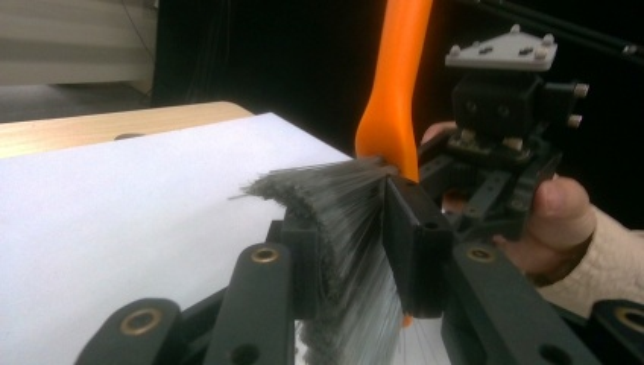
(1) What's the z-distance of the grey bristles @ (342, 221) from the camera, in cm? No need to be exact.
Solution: 9 cm
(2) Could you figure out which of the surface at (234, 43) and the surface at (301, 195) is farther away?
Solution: the surface at (234, 43)
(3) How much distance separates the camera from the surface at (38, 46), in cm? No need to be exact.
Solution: 114 cm
